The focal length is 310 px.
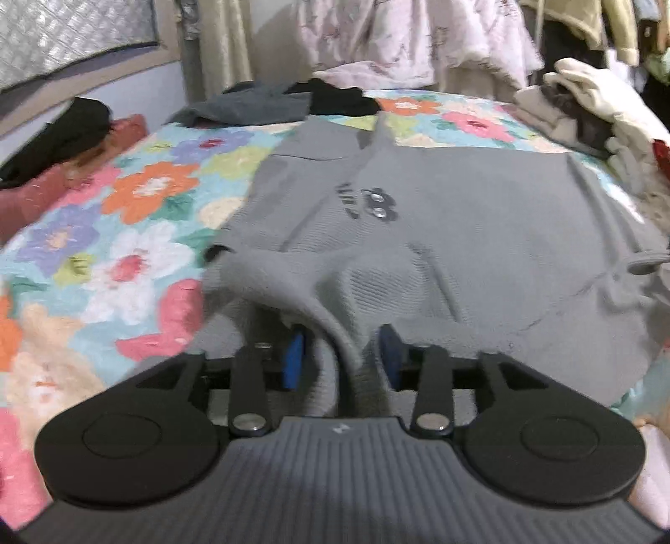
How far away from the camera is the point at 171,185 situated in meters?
0.38

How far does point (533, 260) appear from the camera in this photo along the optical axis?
0.26 m

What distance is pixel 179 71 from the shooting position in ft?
3.42

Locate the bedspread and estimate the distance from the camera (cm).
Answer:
[125,234], 30.5 cm

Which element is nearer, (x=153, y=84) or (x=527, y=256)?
(x=527, y=256)

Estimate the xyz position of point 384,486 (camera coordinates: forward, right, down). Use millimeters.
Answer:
(44, 8, 40)

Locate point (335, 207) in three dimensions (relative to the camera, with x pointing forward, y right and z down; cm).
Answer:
(28.6, -0.4, -4.7)

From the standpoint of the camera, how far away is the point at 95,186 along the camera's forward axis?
39.4 cm

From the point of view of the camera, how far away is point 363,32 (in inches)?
32.77

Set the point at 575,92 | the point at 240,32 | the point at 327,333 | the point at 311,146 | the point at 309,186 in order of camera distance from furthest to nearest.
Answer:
the point at 240,32 > the point at 575,92 > the point at 311,146 > the point at 309,186 > the point at 327,333

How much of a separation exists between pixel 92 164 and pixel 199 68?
848 millimetres

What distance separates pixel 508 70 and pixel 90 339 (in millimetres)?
1253

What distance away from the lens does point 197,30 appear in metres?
0.93

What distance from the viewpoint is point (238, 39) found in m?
1.03

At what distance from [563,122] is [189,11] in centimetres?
138.6

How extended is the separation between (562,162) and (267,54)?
4.504 feet

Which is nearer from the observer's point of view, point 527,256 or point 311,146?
point 527,256

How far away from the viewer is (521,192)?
35.6cm
